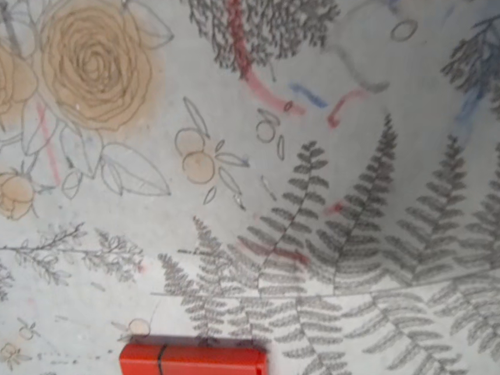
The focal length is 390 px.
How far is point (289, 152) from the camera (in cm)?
11.9
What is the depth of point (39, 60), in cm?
12.5
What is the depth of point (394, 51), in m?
0.105
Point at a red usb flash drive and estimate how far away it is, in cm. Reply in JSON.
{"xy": [179, 370], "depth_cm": 14.4}
